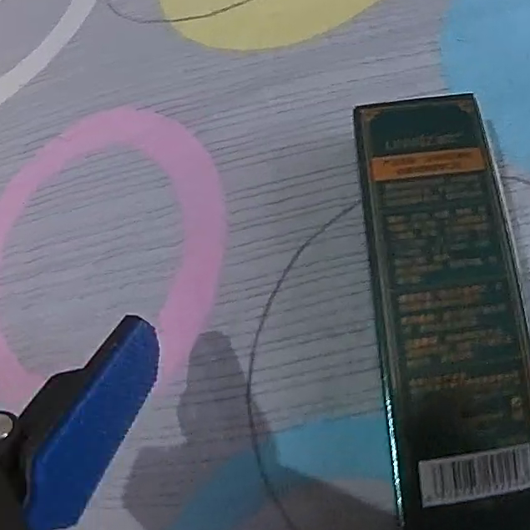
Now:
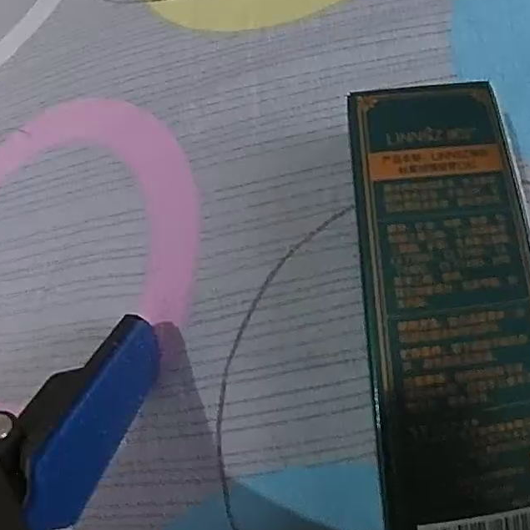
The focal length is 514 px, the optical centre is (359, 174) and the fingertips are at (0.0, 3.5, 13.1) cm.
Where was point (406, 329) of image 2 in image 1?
[405, 301]
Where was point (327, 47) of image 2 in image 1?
[335, 65]
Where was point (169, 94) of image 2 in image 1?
[194, 107]
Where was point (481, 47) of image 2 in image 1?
[468, 63]
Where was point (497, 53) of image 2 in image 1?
[482, 68]
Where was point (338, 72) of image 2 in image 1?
[345, 86]
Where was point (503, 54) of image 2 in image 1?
[488, 69]
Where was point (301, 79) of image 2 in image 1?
[313, 93]
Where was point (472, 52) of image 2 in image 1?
[461, 67]
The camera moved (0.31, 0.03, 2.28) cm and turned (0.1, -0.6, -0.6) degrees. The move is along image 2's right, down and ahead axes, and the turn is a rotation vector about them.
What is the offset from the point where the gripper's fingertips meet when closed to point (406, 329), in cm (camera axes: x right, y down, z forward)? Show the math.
In image 1: (405, 301)
Lens distortion: too large to triangulate
Estimated depth ≈ 9.0 cm
Right of the camera = (x - centre x) × depth / focal length = (406 - 359) × 9.0 / 514 = 0.8 cm
Down from the camera = (y - centre y) × depth / focal length = (329 - 174) × 9.0 / 514 = 2.7 cm
Offset = (right, down, depth) - fingertips = (0.8, 2.7, 9.0) - (0.0, 3.5, 13.1) = (0.8, -0.8, -4.1) cm
Between the fingers? maybe
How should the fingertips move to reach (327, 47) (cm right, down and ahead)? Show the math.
In image 1: (335, 65)
Lens distortion: small
Without the rotation = (335, 65) rotated by (-0.1, 0.6, 0.6) degrees = (342, 66)
Parallax in y = 66 - 47 = 19 px
Pixels from centre = 66 - 174 = -108 px
Depth = (focal length × move down - pixels from centre × move ahead) / parallax = (514 × 0.03 - (-108) × 2.28) / 19 = (15.42 - (-246.24)) / 19 = 261.66 / 19 = 13.8 cm
Right of the camera = (x - centre x) × depth / focal length = (327 - 359) × 13.8 / 514 = -0.9 cm
Down from the camera = (y - centre y) × depth / focal length = (47 - 174) × 13.8 / 514 = -3.4 cm
Offset = (right, down, depth) - fingertips = (-0.9, -3.4, 13.8) - (0.0, 3.5, 13.1) = (-0.9, -6.9, 0.7) cm
Between the fingers? no
